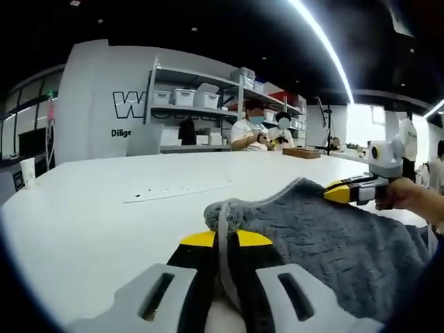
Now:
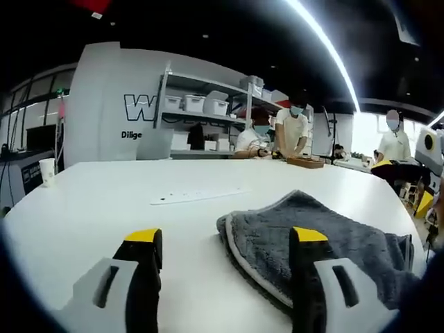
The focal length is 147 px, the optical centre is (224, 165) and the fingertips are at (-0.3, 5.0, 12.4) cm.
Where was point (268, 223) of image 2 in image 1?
[270, 222]
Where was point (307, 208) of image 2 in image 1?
[316, 200]
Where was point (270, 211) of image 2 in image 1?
[271, 204]
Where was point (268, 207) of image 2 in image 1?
[268, 200]
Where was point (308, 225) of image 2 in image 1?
[320, 221]
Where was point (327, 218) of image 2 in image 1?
[342, 212]
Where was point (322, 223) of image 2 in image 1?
[338, 218]
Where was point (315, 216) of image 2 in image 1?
[327, 209]
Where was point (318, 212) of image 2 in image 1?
[330, 205]
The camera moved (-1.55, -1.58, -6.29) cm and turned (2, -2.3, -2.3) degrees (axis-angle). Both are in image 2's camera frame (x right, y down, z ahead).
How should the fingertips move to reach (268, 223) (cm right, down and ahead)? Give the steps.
In image 1: (270, 222)
Lens distortion: too large to triangulate
Estimated depth: about 21.4 cm
Right of the camera: about 7.0 cm
Down from the camera: about 9.2 cm
From the fingertips = (right, down, depth) - fingertips = (7.0, 9.2, 21.4) - (-0.3, 5.0, 12.4) = (7.3, 4.2, 9.0) cm
Between the fingers? no
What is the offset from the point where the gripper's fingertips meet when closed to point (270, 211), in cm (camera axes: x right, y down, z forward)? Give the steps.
In image 1: (271, 204)
Lens distortion: small
Without the rotation = (271, 204) rotated by (-2, 2.3, 2.3) degrees = (276, 212)
Shift in x = 276 - 270 = 6 px, too small to triangulate
Estimated depth: about 25.8 cm
Right of the camera: about 8.7 cm
Down from the camera: about 8.5 cm
From the fingertips = (right, down, depth) - fingertips = (8.7, 8.5, 25.8) - (-0.3, 5.0, 12.4) = (9.0, 3.5, 13.4) cm
Between the fingers? no
